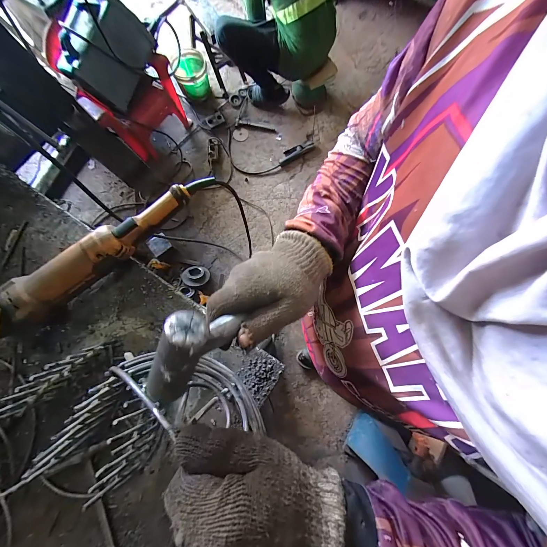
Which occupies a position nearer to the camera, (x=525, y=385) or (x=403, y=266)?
(x=525, y=385)

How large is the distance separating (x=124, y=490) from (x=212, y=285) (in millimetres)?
948

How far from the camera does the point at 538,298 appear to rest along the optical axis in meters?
0.125

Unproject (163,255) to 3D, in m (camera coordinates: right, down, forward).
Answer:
(-0.552, -0.090, 1.252)

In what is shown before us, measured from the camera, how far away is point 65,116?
108.2 cm

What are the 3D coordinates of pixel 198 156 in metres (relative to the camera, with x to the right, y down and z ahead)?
(-0.434, -0.676, 1.447)

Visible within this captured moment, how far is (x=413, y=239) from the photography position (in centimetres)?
17.6

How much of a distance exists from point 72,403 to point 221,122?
1.492 metres

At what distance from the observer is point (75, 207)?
138.8 centimetres

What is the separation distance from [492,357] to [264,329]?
0.160m

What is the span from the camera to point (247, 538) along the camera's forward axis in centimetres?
15.1

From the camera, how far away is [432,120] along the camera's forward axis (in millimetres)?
191

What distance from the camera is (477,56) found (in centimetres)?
16.2

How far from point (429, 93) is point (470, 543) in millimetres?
348

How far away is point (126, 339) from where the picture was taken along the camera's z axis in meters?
0.418

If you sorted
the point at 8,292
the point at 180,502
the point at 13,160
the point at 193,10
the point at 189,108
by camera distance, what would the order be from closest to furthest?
the point at 180,502, the point at 8,292, the point at 13,160, the point at 193,10, the point at 189,108

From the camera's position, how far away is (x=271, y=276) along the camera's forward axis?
0.761 feet

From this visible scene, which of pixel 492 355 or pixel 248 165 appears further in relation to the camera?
pixel 248 165

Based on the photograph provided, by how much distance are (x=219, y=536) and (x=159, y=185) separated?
1.528 metres

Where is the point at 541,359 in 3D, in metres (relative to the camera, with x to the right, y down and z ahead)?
(0.144, 0.046, 0.134)

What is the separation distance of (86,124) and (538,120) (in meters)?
1.524

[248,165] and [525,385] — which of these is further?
[248,165]

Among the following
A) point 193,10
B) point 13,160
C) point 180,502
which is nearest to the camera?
point 180,502
